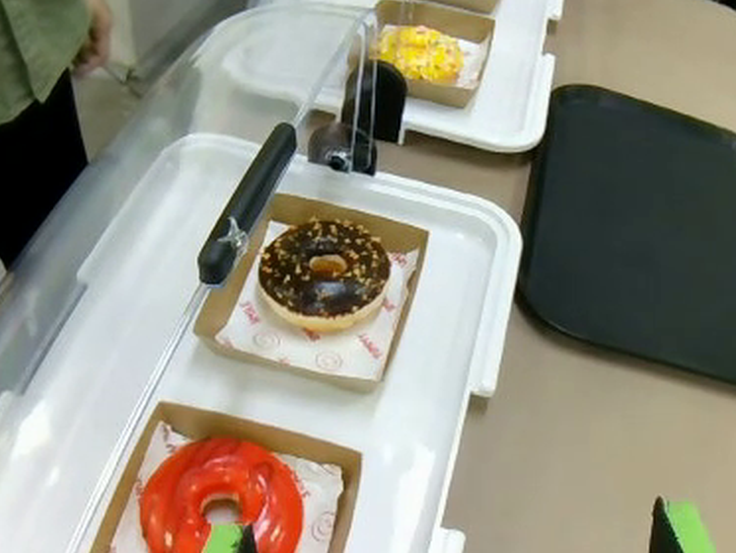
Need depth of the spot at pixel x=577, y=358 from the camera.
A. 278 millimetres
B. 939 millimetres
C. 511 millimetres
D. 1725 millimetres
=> C. 511 millimetres
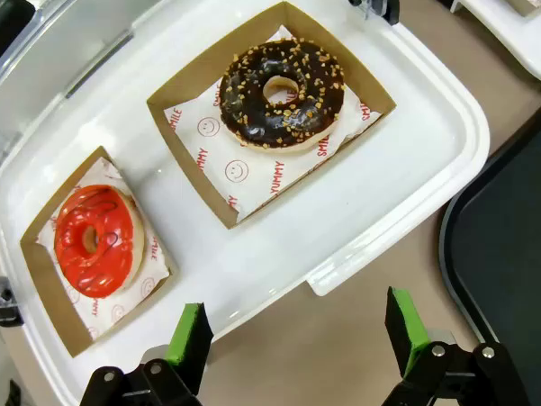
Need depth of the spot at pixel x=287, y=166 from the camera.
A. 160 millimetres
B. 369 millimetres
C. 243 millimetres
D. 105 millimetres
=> C. 243 millimetres
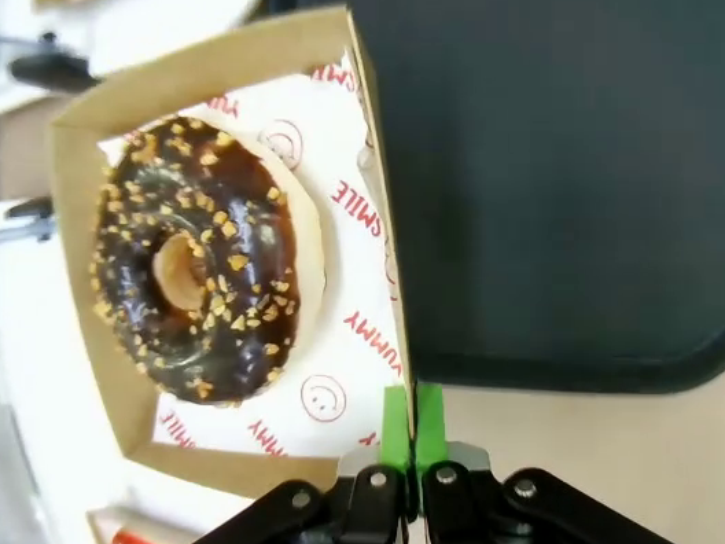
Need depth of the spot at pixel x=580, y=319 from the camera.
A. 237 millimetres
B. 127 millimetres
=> A. 237 millimetres
